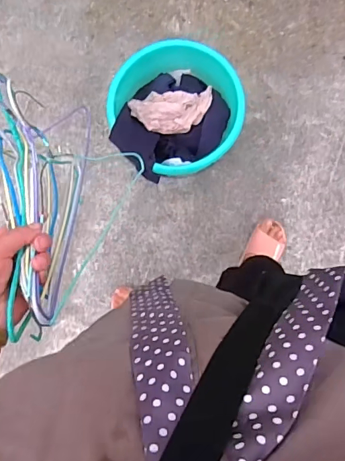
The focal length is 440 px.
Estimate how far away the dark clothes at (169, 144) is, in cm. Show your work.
Opposite edges: (134, 164), (214, 89)
True size ≈ 28.8 cm
Apparent size = √((214 - 134)² + (164 - 89)²) = 110 px
Distance = focal length × true size / apparent size = 440 × 28.8 / 110 = 115.2 cm
